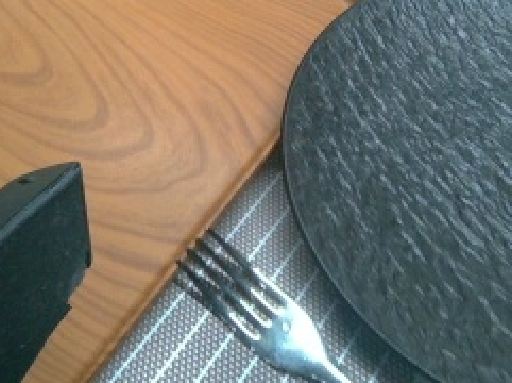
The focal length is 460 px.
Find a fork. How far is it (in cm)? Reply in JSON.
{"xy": [264, 311], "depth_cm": 17.9}
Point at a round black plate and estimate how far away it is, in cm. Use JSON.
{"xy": [474, 160], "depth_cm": 19.4}
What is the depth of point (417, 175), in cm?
19.1
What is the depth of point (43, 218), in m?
0.08
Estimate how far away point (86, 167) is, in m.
0.21
